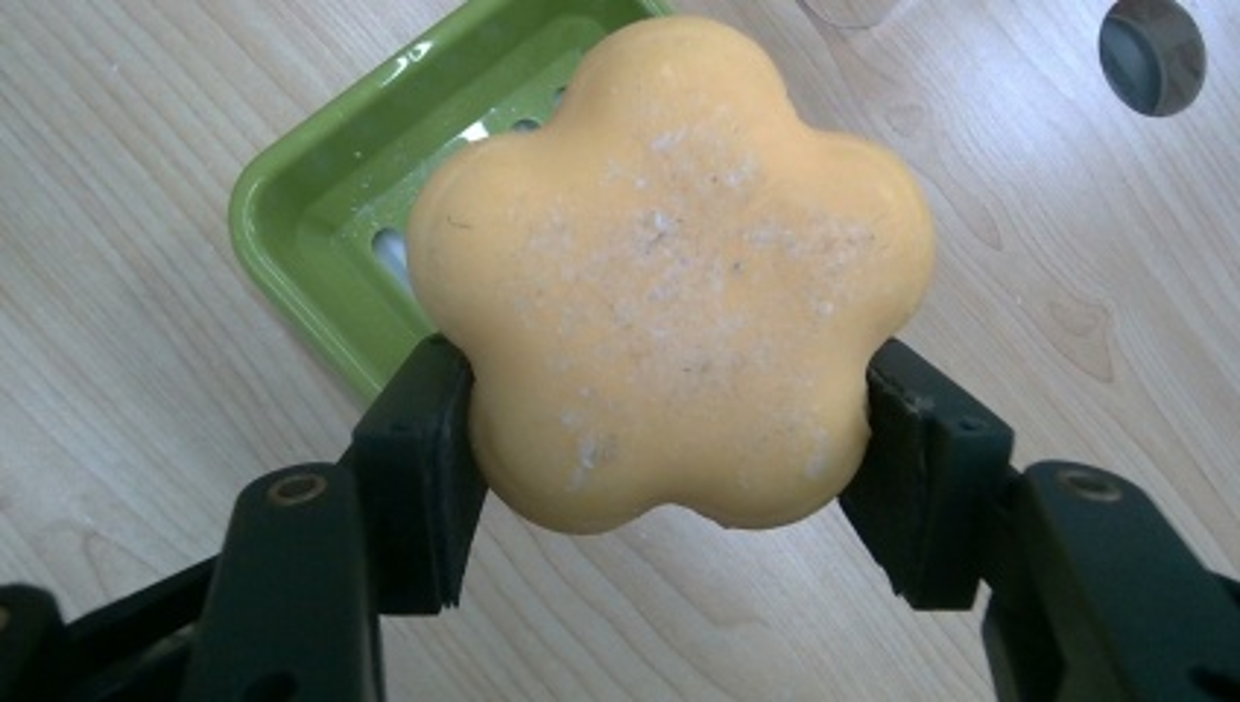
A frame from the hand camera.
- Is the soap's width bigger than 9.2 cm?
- No
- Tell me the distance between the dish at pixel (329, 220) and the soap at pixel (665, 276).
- 12.1 cm
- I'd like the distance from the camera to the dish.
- 16.2 cm
